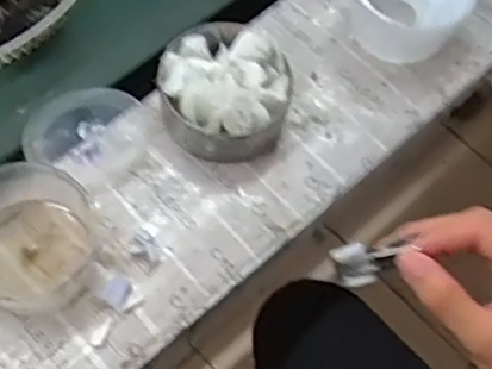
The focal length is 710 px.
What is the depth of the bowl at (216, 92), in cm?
64.4
